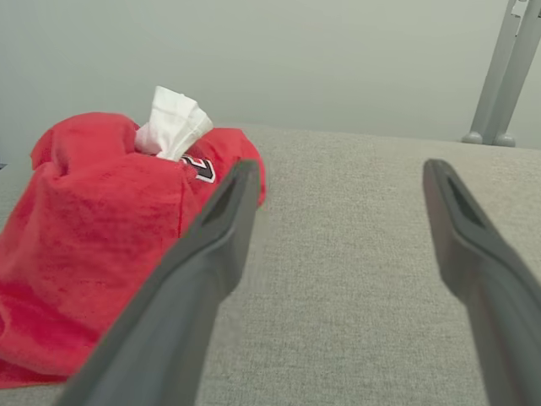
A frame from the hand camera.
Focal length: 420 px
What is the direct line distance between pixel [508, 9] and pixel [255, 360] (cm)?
66.5
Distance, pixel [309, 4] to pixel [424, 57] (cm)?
21.8
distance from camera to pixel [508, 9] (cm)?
59.6
